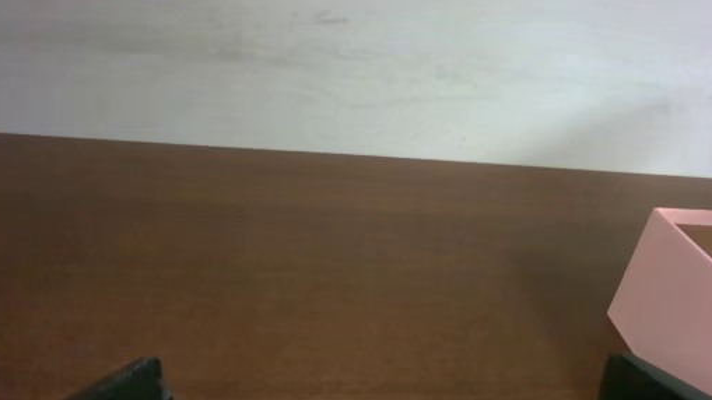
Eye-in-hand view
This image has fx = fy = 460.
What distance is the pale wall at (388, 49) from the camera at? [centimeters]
I'd say 55.7 centimeters.
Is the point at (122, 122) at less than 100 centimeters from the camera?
yep
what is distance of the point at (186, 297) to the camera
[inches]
Approximately 14.2 inches.
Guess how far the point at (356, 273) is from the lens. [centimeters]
I'd estimate 39.4 centimeters.
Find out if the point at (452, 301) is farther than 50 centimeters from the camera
nope
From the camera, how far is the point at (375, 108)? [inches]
Roughly 23.2 inches.
